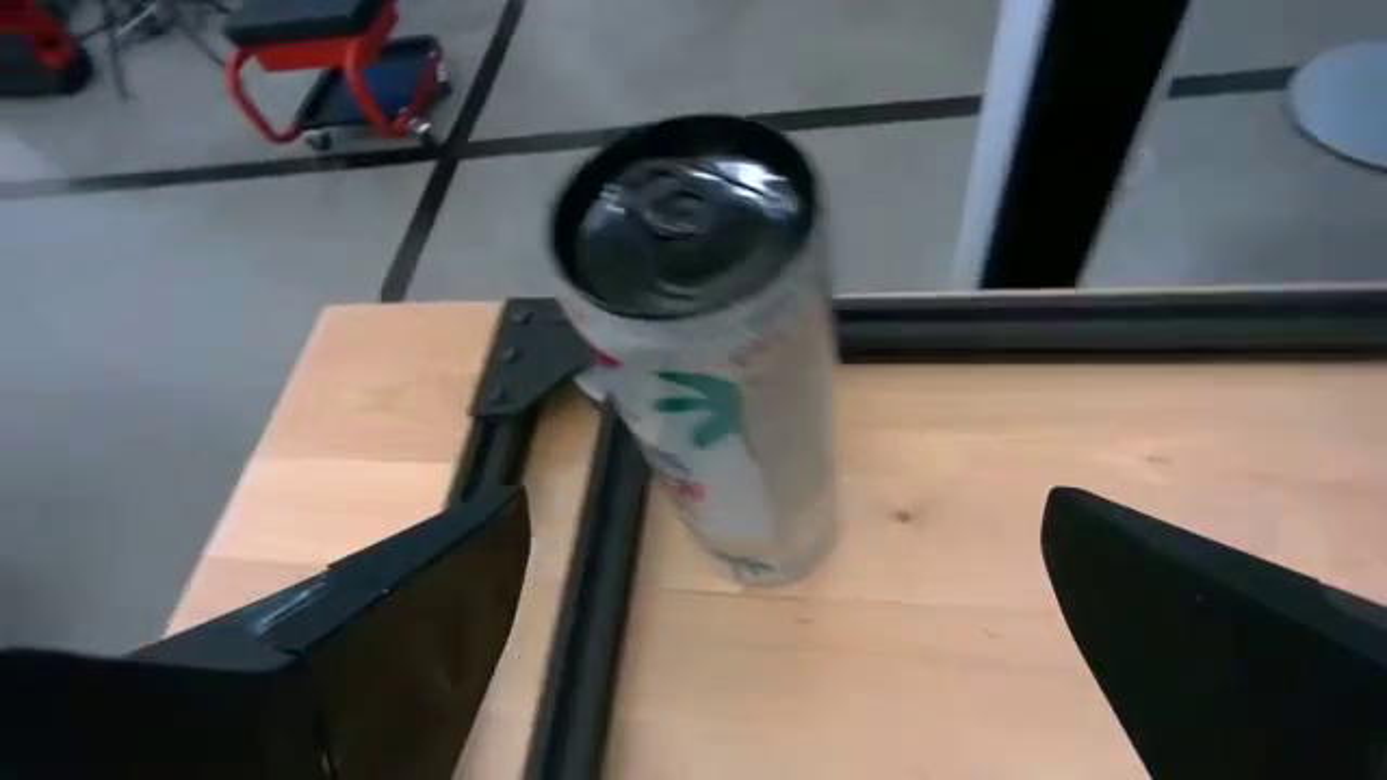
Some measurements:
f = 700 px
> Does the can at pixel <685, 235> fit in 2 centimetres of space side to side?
no
